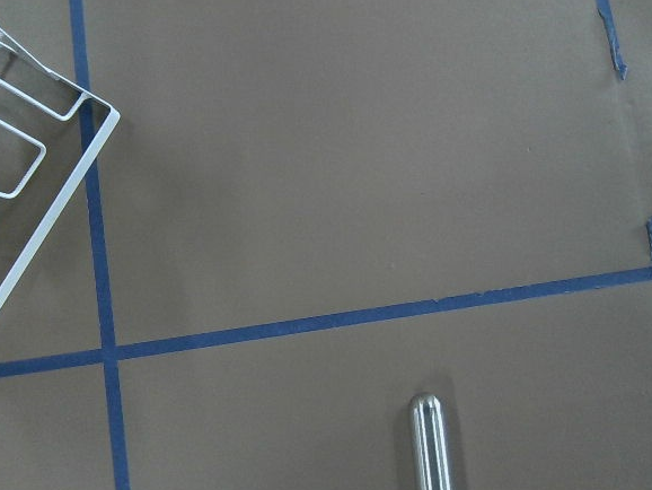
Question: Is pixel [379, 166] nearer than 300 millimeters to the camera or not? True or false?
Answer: False.

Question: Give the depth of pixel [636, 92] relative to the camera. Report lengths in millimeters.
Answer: About 395 millimeters.

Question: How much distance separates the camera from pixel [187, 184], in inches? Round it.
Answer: About 15 inches.

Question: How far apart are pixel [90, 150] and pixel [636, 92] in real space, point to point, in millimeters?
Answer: About 410 millimeters.

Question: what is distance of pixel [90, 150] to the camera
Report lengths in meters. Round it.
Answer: About 0.38 meters.

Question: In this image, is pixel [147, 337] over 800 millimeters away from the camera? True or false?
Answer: False.

